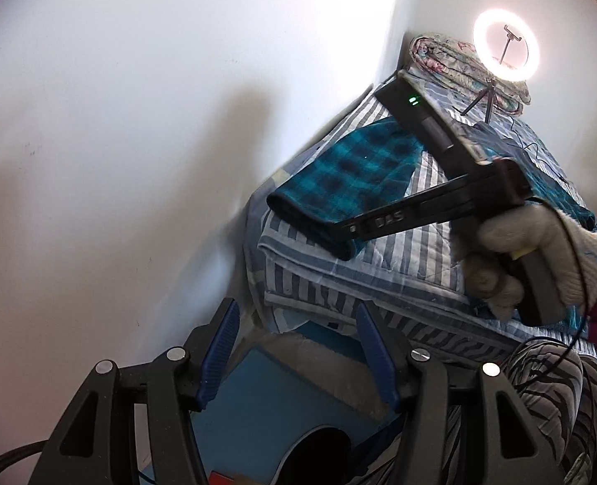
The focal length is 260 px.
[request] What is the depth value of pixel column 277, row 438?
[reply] 15.1in
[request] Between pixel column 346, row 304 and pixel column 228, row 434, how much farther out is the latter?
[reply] 2.9in
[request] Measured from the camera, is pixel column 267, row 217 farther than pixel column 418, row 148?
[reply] no
